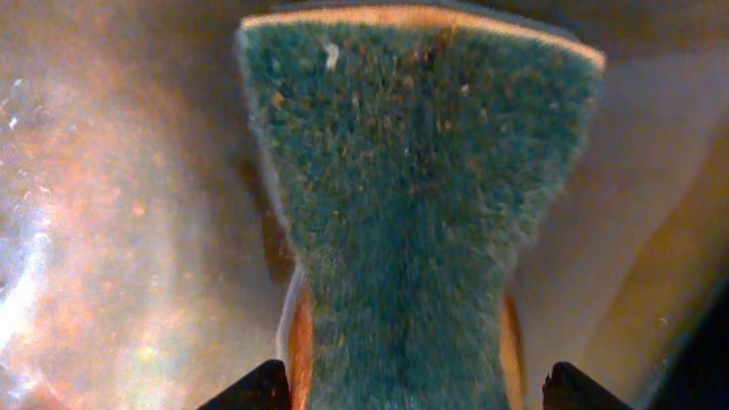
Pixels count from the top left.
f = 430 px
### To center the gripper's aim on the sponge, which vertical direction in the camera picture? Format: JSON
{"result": "up"}

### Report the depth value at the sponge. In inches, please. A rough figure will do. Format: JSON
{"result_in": 3}

